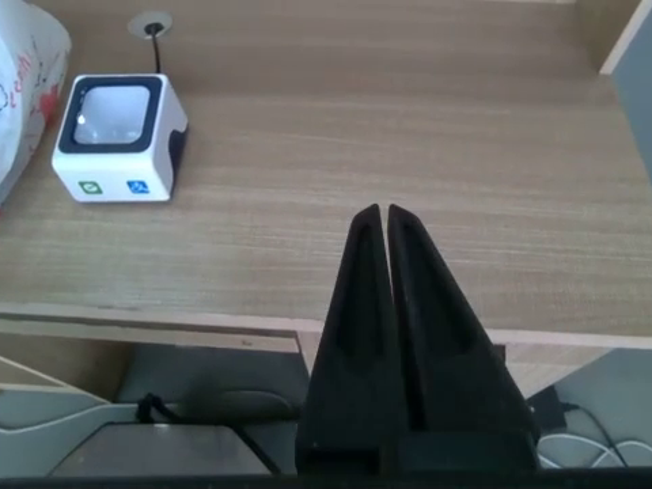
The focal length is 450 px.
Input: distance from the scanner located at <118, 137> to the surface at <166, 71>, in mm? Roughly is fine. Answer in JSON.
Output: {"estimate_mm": 154}
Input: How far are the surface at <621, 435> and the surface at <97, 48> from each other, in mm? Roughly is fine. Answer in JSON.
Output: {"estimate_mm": 1247}
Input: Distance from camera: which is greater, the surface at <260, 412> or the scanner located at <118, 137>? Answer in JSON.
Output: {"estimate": "surface at <260, 412>"}
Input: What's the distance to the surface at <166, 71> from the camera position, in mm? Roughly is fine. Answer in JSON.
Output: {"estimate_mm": 521}
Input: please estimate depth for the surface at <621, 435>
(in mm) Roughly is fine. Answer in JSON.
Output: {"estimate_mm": 982}
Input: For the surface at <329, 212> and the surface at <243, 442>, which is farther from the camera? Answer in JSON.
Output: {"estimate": "surface at <243, 442>"}
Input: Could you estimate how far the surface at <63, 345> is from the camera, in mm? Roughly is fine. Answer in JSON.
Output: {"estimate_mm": 891}
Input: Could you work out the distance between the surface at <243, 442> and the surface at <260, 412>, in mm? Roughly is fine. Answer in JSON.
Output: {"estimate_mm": 70}
